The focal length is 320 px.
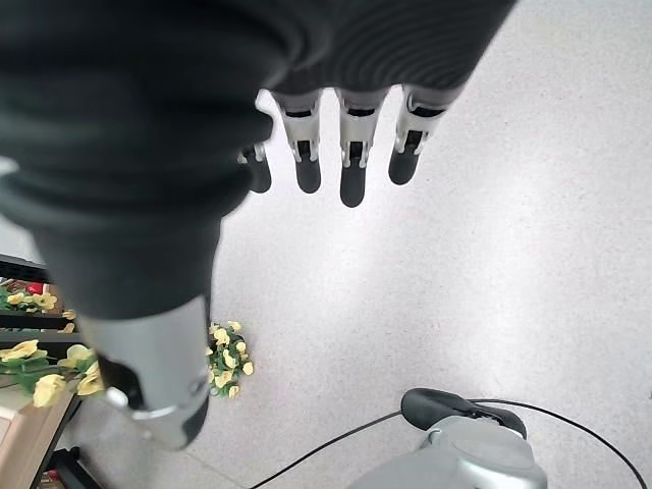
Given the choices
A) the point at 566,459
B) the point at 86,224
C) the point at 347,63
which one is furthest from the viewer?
the point at 566,459

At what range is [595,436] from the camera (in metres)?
0.517

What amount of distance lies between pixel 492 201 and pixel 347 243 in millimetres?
297

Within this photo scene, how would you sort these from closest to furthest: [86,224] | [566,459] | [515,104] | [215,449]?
[86,224]
[566,459]
[515,104]
[215,449]

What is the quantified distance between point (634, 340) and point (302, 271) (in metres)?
0.606

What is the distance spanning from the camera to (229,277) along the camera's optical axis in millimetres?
848

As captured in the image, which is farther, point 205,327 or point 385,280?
point 385,280

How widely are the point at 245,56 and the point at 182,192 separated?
0.024m

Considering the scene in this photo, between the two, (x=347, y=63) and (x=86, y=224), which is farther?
(x=347, y=63)

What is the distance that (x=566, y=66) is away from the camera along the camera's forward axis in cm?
61.5

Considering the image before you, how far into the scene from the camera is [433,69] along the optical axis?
0.259 ft

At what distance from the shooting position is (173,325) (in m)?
0.071

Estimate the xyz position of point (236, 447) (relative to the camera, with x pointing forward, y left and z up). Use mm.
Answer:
(756, 172, -439)

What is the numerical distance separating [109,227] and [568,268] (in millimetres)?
707

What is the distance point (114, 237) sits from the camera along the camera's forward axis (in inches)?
2.20

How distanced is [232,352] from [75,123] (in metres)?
0.763

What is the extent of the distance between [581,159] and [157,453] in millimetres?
1174

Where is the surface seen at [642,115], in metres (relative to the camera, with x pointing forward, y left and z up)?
(0.557, -0.584, 0.255)

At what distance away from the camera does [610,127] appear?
574 mm

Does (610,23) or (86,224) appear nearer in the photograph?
(86,224)

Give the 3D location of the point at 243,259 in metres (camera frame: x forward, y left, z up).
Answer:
(0.838, 0.174, 0.002)

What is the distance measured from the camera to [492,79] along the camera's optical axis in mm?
661

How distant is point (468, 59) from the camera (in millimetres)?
78
